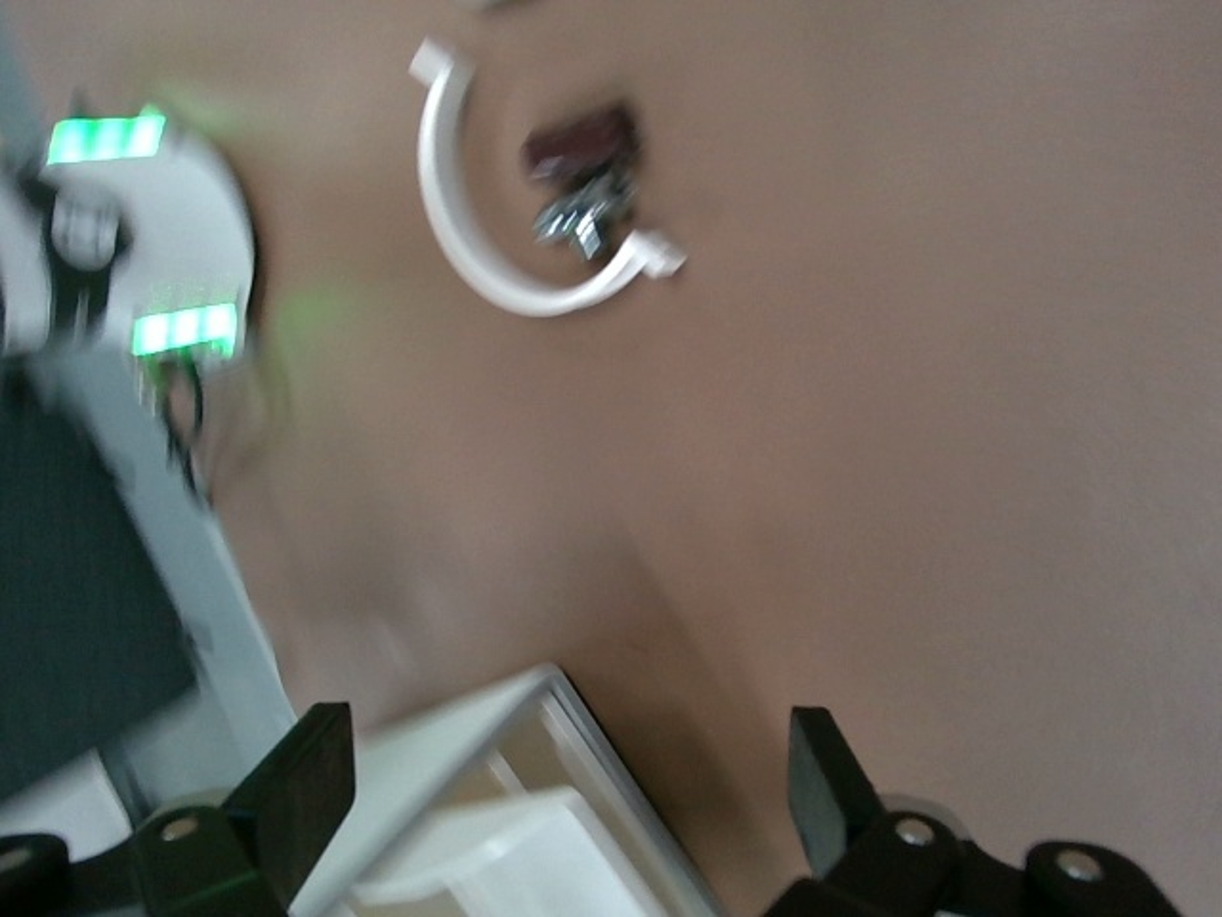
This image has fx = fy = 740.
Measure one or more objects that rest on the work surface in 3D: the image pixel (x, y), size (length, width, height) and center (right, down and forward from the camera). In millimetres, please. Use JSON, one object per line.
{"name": "dark red metallic object", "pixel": [568, 151], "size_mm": [62, 29, 25], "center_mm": [-13, -168, 399]}
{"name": "white curved plastic part", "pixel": [447, 77], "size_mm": [211, 100, 22], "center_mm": [-59, -148, 441]}

